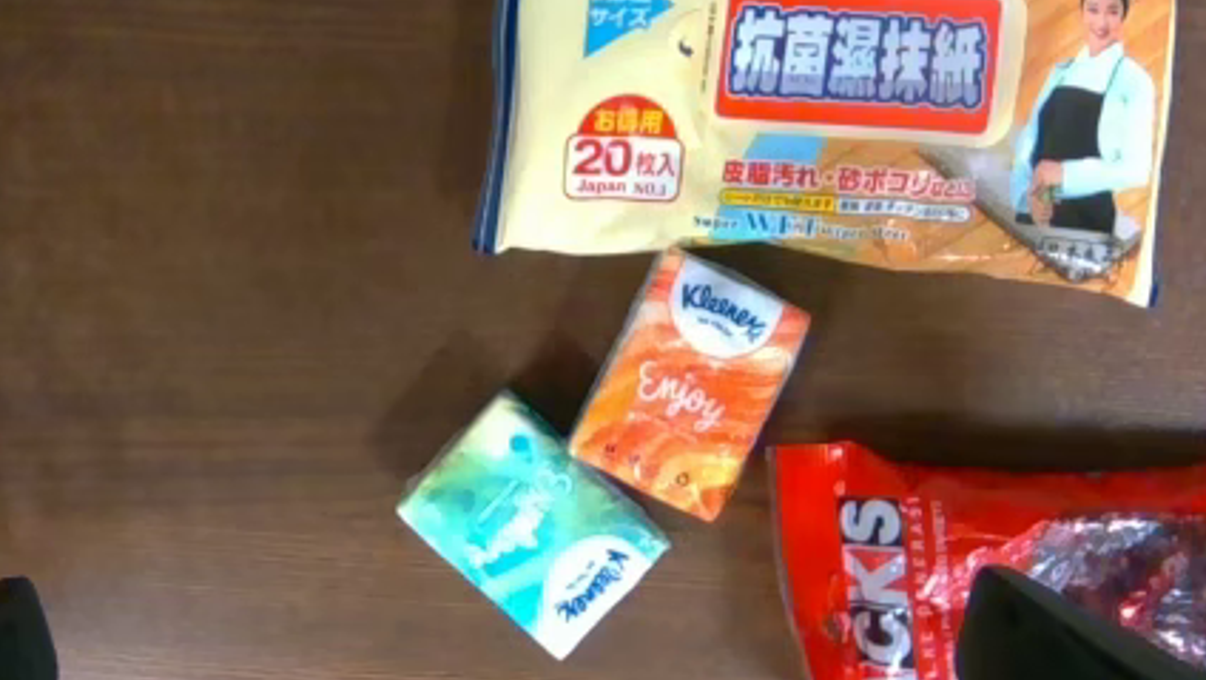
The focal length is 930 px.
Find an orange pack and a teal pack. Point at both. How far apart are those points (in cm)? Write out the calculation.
Orange pack: pixel (709, 348), depth: about 29.5 cm
Teal pack: pixel (524, 519), depth: about 29.7 cm
Offset in the image plane: about 8.1 cm
Depth offset = 29.7 - 29.5 = 0.2 cm
Distance = sqrt(offset in the image plane^2 + depth offset^2) = sqrt(8.1^2 + 0.2^2) = 8.1 cm
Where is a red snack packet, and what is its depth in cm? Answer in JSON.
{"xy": [1156, 547], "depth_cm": 27.5}
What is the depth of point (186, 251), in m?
0.337
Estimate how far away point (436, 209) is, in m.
0.330
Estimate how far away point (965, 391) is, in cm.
31.5
